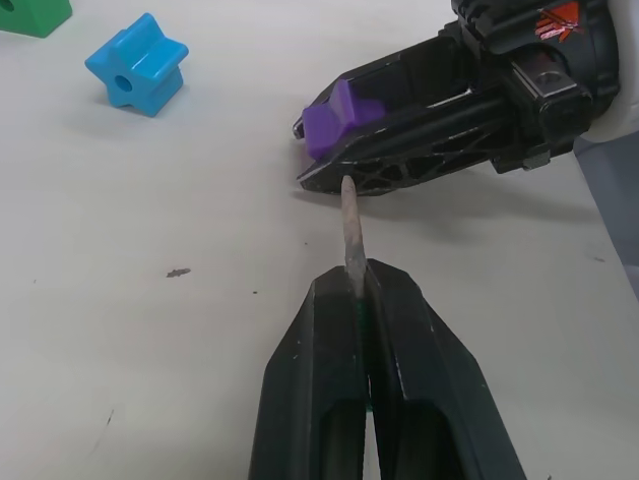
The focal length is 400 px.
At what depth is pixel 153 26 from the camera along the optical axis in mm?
167

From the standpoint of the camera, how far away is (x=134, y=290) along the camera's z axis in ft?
0.405

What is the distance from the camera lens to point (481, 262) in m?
0.145

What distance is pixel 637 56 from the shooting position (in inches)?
4.38

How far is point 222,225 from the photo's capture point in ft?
0.468

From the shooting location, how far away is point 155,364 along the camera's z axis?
11.0 cm

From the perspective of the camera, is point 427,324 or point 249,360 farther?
point 249,360

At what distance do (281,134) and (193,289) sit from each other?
3.29 inches

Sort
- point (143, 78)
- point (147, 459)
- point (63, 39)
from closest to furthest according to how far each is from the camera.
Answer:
point (147, 459) → point (143, 78) → point (63, 39)

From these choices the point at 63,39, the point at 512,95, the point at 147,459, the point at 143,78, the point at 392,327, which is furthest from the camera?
the point at 63,39

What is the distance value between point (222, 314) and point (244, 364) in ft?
0.056

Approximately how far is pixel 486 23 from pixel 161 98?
0.432 feet

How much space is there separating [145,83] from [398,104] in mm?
101

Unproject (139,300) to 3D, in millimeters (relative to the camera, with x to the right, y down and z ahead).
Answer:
(-55, 18, 121)

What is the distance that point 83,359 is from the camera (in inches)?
4.29

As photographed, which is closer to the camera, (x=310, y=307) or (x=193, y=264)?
(x=310, y=307)

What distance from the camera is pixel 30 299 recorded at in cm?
11.8

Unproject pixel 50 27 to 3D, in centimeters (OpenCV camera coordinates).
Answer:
(-14.0, -11.0, 20.6)

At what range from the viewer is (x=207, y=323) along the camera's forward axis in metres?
0.119

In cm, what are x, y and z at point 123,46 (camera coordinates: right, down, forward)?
(-7.7, -7.5, 15.4)

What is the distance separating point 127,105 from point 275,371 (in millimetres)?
159

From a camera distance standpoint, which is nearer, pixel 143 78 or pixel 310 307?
pixel 310 307

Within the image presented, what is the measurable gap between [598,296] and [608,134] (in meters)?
0.057
